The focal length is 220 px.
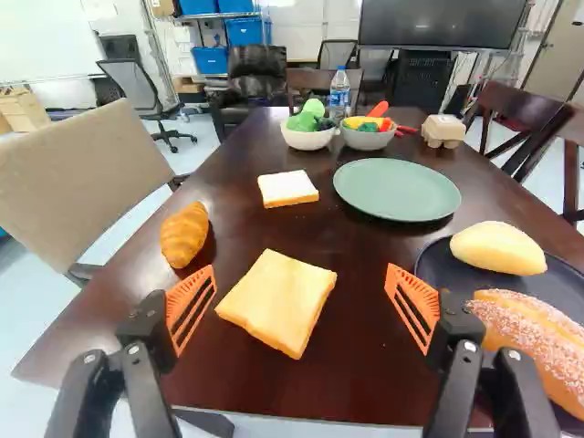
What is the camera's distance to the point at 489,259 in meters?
0.283

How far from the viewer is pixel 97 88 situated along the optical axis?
353.5cm

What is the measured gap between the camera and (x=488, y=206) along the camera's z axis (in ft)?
1.411

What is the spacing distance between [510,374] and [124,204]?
0.827 meters

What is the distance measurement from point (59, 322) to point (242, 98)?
117.02 inches

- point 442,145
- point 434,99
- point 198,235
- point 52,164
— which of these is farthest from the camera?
point 434,99

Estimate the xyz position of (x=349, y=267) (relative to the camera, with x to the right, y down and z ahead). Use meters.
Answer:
(0.072, 0.059, 0.317)

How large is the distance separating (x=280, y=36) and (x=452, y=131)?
393.3cm

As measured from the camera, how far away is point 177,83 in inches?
128.49

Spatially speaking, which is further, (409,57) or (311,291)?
(409,57)

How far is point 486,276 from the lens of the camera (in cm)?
30.0

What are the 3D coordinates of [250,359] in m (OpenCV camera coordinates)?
(-0.052, 0.137, 0.225)

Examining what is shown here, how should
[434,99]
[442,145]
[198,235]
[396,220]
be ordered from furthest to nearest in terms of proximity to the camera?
[434,99] > [442,145] > [396,220] > [198,235]

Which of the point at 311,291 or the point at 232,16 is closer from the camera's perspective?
the point at 311,291

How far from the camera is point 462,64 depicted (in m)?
3.081

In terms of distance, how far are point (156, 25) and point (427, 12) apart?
3304 mm

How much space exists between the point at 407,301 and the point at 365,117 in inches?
25.57

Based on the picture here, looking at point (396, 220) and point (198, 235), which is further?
point (396, 220)

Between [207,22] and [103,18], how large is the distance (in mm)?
1614

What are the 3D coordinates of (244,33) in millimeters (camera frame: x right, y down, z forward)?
(-674, -2331, 2583)

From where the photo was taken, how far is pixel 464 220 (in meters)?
0.398

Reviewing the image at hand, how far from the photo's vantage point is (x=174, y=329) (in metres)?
0.123

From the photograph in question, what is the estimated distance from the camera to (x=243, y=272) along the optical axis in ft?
1.021
